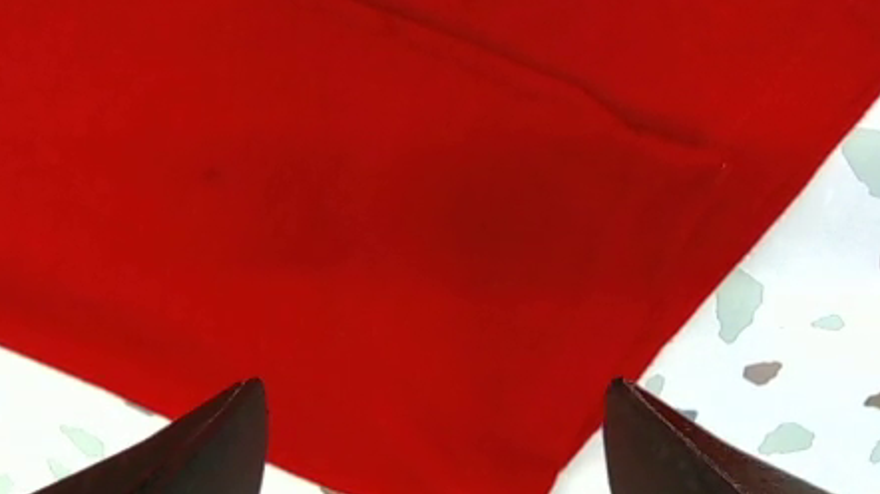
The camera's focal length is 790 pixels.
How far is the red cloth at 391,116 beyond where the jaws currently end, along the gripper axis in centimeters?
7.1
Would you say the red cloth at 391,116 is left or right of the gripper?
left
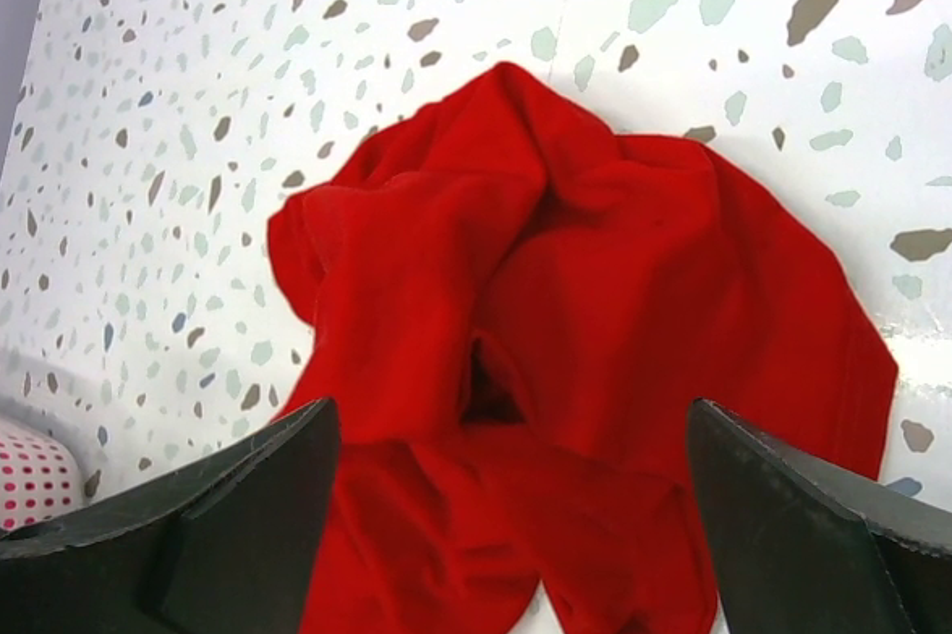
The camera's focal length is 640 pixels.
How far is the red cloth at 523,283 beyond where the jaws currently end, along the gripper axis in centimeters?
6.8
